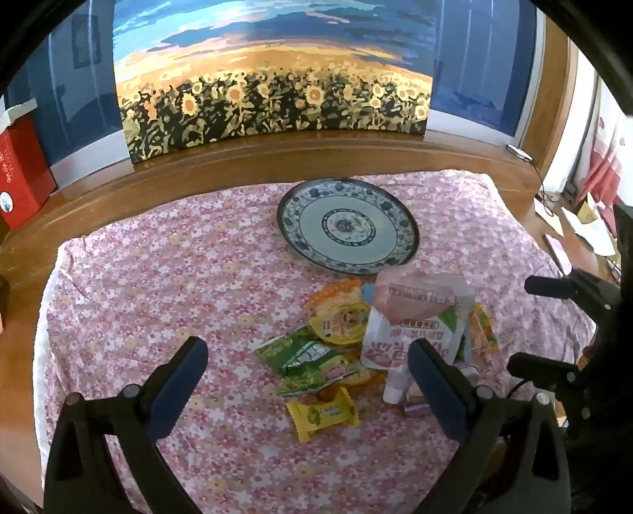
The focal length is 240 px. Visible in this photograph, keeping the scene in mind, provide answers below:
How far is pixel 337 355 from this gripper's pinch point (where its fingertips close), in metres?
0.043

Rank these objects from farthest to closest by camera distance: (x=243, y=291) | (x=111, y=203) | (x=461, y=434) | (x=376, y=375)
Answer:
(x=111, y=203)
(x=243, y=291)
(x=376, y=375)
(x=461, y=434)

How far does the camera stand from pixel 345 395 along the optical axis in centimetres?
15.7

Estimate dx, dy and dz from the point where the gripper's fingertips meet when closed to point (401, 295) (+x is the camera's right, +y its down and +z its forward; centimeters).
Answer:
(6.0, -1.9, 1.3)

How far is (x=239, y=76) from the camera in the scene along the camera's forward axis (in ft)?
0.767

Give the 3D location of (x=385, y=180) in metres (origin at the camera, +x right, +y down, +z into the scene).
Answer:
(0.125, -0.140, 0.346)

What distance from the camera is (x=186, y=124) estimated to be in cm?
25.7

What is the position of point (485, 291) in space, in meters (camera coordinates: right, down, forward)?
(0.219, 0.027, 0.236)

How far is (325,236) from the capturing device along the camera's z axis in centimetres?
28.2

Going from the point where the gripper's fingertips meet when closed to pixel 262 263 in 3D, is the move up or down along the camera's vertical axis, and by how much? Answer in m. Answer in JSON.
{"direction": "up", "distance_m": 0.041}

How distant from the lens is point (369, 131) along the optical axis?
338 millimetres

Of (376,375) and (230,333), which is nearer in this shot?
(376,375)

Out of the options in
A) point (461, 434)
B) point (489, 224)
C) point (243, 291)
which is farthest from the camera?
point (489, 224)

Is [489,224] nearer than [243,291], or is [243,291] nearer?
[243,291]

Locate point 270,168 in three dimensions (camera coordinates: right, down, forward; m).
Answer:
(-0.048, -0.136, 0.303)

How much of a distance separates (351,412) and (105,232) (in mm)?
375

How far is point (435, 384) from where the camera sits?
79 mm

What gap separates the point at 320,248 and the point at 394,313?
139 millimetres

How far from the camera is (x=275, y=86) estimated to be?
25.7 cm

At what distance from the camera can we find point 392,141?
0.326 m

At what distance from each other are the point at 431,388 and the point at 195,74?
380mm

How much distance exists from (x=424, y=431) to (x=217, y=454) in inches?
6.18

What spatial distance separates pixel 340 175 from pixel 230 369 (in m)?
0.297

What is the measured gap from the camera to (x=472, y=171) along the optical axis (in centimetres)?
39.6

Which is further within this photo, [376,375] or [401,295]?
[376,375]

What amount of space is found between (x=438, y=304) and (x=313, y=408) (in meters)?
0.109

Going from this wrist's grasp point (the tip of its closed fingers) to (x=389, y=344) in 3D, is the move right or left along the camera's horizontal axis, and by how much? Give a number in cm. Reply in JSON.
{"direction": "right", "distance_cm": 5.6}
